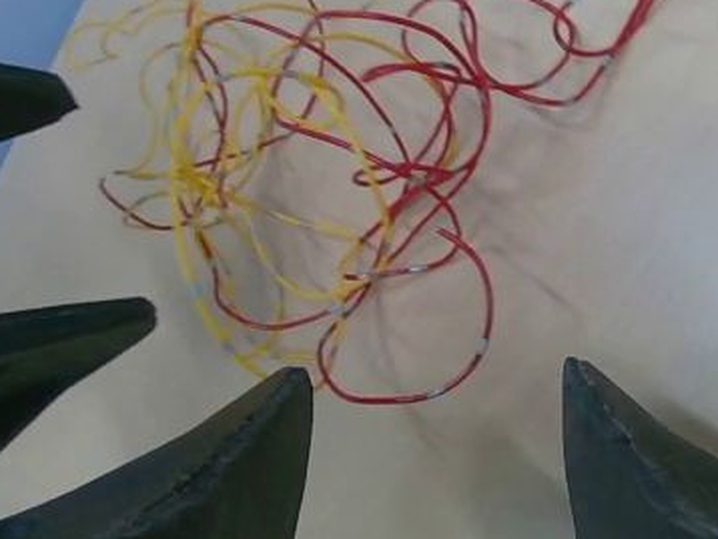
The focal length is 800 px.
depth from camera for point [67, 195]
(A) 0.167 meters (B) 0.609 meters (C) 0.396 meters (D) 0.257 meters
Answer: C
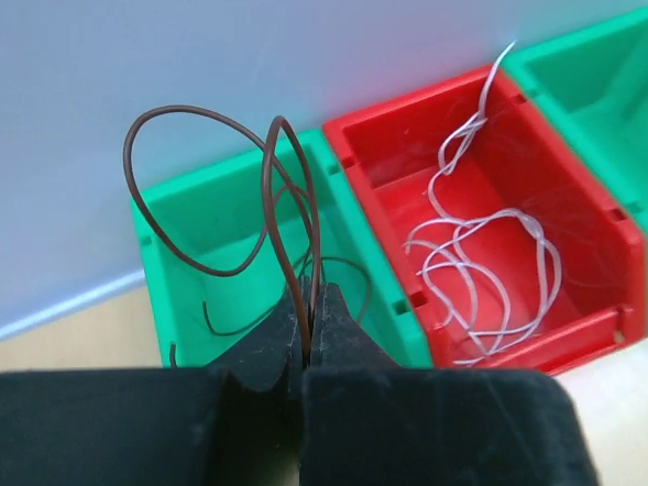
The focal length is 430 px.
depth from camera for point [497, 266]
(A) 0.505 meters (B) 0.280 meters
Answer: B
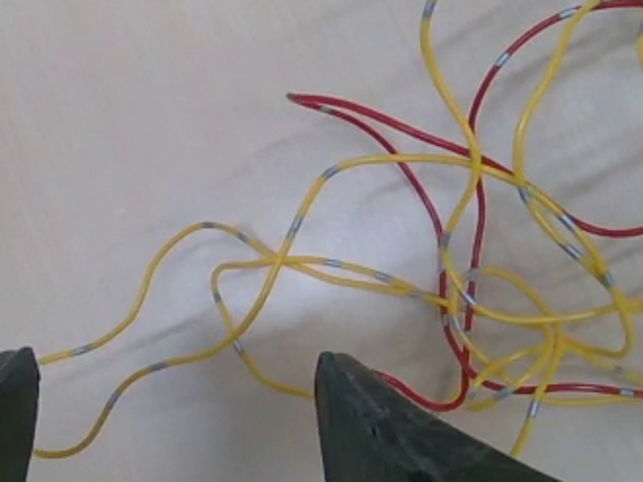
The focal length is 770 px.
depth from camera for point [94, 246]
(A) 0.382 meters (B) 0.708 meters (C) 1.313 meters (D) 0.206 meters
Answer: D
